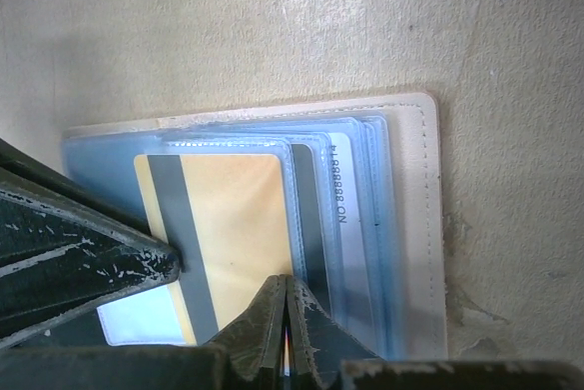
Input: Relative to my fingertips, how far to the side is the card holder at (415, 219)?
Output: right 3.9 centimeters
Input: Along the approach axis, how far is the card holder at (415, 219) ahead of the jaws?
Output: 0.7 centimeters
